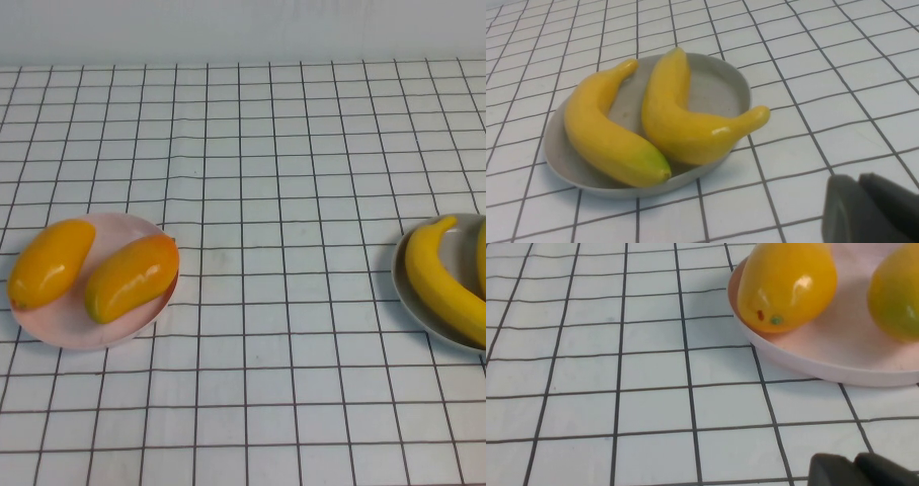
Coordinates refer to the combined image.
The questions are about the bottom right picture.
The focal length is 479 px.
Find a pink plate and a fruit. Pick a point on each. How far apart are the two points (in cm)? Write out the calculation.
Pink plate: pixel (838, 349), depth ≈ 33.5 cm
Fruit: pixel (787, 277), depth ≈ 30.6 cm
Offset in the image plane ≈ 6.1 cm
Depth offset = 33.5 - 30.6 = 2.9 cm
Straight-line distance = sqrt(offset in the image plane^2 + depth offset^2) = sqrt(6.1^2 + 2.9^2) = 6.8 cm
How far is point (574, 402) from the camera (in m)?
0.318
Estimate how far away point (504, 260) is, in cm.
47.2
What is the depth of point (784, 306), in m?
0.308
